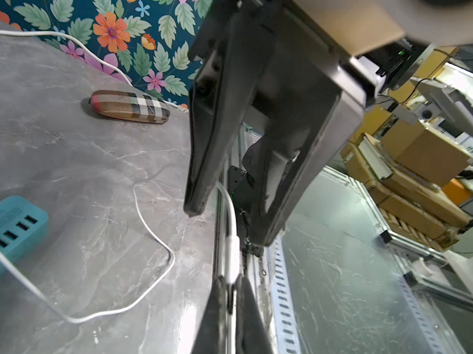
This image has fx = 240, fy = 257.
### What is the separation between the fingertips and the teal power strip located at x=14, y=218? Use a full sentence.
The distance from the fingertips to the teal power strip located at x=14, y=218 is 11.3 in.

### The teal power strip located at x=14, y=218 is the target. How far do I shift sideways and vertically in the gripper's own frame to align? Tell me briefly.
Move 9.3 in to the left and 3.4 in down.

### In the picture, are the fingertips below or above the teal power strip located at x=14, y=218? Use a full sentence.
The fingertips appear below the teal power strip located at x=14, y=218 in the picture.

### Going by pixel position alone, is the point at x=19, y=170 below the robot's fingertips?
No.

